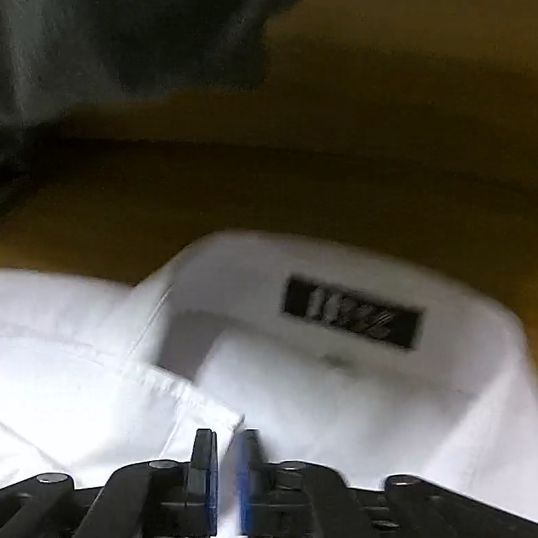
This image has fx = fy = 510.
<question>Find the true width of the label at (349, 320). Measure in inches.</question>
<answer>0.6 inches</answer>
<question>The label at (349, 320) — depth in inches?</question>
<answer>7.4 inches</answer>
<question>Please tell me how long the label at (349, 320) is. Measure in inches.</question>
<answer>2.1 inches</answer>
